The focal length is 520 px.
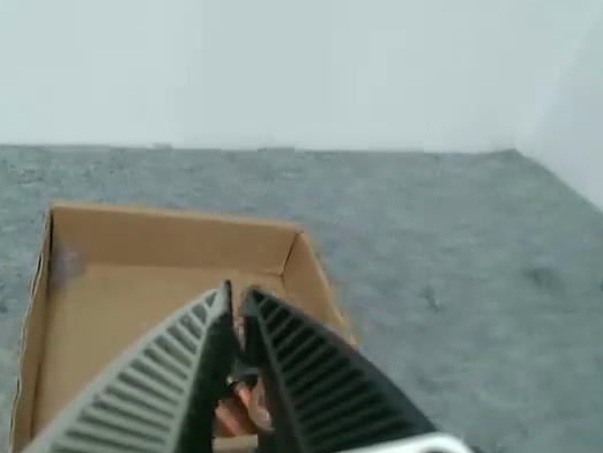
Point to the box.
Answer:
(169,235)

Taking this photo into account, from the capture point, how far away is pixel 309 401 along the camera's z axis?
0.090m

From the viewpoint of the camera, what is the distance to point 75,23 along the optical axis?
406 mm

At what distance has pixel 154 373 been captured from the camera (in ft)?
0.302

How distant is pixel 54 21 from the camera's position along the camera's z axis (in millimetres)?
398

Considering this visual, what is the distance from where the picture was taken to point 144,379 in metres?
0.090

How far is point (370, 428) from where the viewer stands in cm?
8.2
